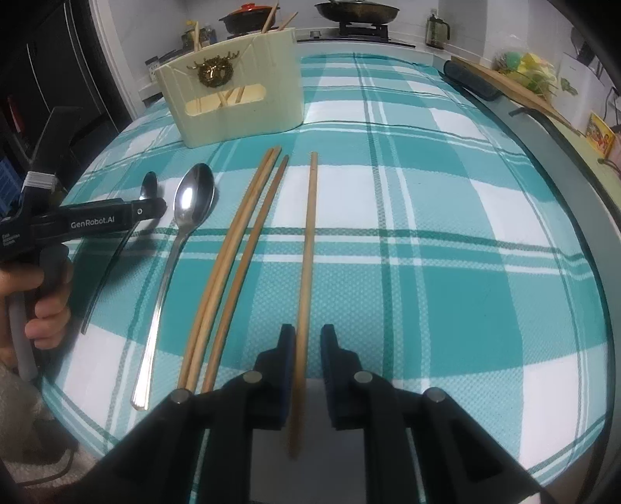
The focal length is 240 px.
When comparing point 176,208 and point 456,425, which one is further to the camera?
point 176,208

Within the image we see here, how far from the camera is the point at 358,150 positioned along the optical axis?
213 mm

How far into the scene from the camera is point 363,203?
0.572 feet

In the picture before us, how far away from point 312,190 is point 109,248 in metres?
0.21

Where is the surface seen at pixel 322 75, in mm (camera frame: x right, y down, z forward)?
(35, -410, 383)

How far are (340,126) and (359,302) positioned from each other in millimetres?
213

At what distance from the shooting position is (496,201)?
16.5cm

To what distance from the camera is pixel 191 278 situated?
0.15 m

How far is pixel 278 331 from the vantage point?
0.13m

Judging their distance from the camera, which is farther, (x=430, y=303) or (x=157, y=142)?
(x=157, y=142)

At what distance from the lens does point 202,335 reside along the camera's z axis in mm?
128

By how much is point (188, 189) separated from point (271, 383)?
169 mm

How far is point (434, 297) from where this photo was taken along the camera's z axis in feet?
0.43

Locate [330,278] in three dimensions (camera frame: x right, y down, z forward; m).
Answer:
(0.015, 0.006, 0.145)

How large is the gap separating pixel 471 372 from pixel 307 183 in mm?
184

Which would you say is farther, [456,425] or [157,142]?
[157,142]

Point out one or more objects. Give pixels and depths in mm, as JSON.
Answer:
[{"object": "single chopstick", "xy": [307, 248], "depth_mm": 158}]

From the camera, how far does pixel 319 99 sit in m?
0.30
